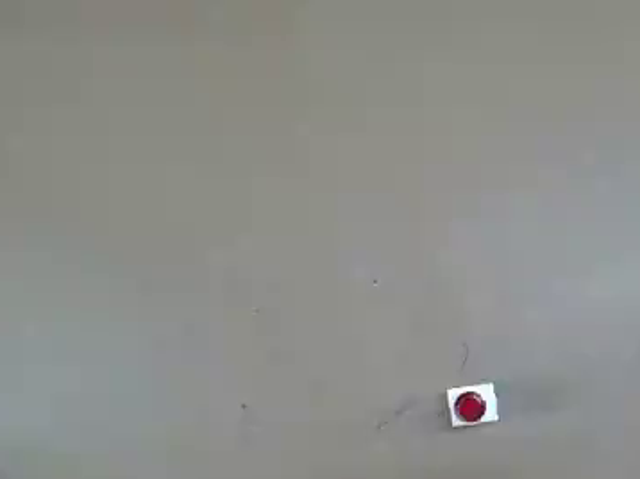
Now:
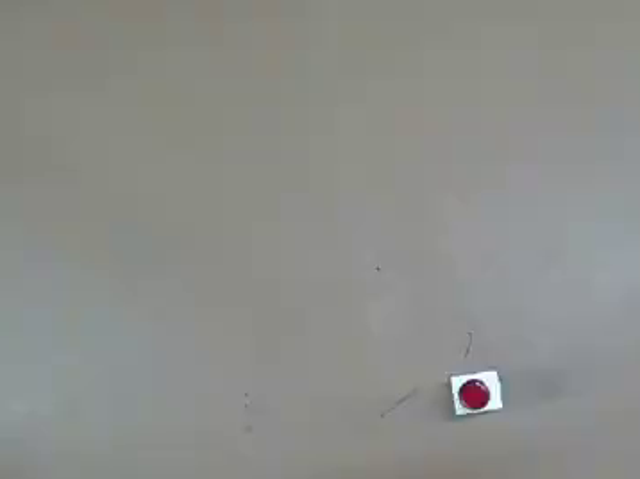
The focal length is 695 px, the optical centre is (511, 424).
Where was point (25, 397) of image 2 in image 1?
[24, 408]
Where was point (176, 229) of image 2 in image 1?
[175, 242]
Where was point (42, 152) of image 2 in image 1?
[43, 166]
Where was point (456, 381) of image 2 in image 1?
[452, 394]
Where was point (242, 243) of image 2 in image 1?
[240, 256]
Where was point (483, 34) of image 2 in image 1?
[480, 51]
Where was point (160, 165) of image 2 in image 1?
[159, 179]
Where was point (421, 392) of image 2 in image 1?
[417, 404]
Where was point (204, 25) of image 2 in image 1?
[205, 42]
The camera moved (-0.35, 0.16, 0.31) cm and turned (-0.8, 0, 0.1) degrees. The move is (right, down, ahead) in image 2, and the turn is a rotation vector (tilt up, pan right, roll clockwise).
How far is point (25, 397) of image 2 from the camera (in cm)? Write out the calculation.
Same point in image 1: (24, 408)
Lens distortion: small
Corrected for the turn = (24, 408) rotated by (0.8, 0, -0.1) degrees = (24, 399)
Shift in y = 399 - 397 = 2 px, too small to triangulate
Depth by eye ≈ 59.2 cm
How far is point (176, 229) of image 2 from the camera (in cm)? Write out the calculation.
Same point in image 1: (175, 242)
Lens distortion: small
Corrected for the turn = (175, 242) rotated by (0.8, 0, -0.1) degrees = (173, 232)
Shift in x = 173 - 176 = -3 px, too small to triangulate
Depth by eye ≈ 57.6 cm
